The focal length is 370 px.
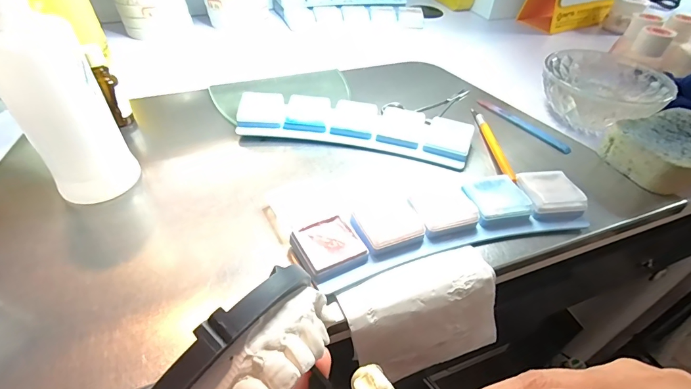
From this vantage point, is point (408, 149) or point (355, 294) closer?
point (355, 294)

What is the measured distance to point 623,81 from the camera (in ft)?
1.334

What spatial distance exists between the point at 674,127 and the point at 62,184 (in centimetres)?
54.0

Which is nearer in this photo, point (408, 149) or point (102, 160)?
point (102, 160)

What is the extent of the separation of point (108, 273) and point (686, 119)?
0.521m

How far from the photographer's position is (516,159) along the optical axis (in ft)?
1.162

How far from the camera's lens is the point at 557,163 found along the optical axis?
0.348 m

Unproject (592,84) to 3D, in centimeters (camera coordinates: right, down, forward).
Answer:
(27.4, -12.2, 40.8)

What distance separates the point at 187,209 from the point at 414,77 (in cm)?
33.4

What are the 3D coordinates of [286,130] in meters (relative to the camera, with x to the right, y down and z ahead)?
(-0.057, -0.063, 0.360)

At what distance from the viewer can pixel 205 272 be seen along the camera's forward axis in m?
0.246

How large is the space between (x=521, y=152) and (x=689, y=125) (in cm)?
16.1

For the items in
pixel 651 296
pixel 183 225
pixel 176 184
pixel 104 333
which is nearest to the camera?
pixel 104 333

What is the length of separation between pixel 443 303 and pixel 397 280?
3.3 centimetres

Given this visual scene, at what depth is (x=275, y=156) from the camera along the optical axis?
1.106 feet

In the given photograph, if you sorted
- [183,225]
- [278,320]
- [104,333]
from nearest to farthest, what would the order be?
[278,320]
[104,333]
[183,225]

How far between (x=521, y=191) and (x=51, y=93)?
0.341 m

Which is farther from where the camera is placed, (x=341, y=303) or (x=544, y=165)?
(x=544, y=165)

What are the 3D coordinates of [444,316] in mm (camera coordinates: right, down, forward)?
(66, 82, 248)

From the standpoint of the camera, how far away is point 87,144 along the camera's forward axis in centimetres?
26.9

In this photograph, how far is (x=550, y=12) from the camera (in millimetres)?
599

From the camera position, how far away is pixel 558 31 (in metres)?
0.616

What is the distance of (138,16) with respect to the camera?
508 millimetres
